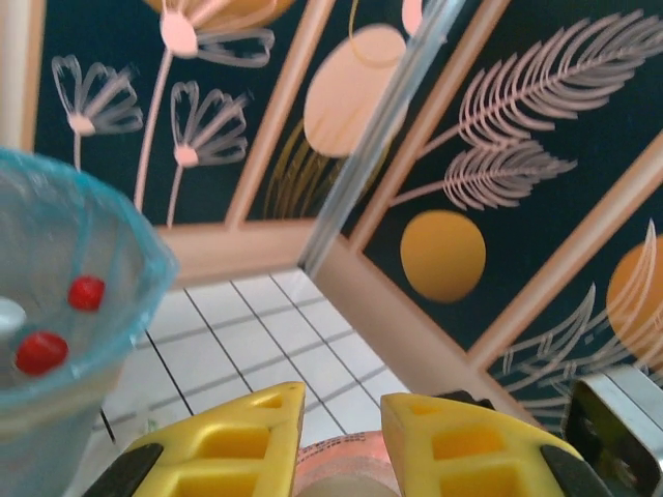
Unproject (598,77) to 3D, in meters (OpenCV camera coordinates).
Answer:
(0.395, -0.255, 0.596)

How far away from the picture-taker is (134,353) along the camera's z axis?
593 mm

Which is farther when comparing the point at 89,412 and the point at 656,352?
the point at 656,352

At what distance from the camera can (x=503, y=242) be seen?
716mm

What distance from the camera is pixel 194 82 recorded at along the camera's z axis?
54.5 cm

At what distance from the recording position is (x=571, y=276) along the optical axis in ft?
2.131

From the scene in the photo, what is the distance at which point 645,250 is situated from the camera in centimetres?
58.0

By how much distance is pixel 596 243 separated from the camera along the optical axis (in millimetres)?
622

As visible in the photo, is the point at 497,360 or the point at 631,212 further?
the point at 497,360

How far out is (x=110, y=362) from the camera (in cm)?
26.3

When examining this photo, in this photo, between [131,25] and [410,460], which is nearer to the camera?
[410,460]

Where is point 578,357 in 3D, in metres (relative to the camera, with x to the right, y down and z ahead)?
(0.400, 0.171, 0.651)

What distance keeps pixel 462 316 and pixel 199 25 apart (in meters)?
0.641

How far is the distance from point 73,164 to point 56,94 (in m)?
0.091

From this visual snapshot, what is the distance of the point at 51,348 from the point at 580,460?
0.335 metres

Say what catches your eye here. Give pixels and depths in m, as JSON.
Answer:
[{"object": "pink bottle", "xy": [342, 468], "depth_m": 0.120}, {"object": "bin", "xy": [145, 264], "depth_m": 0.341}]

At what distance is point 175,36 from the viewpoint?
493mm

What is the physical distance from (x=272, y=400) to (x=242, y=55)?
57.9 cm
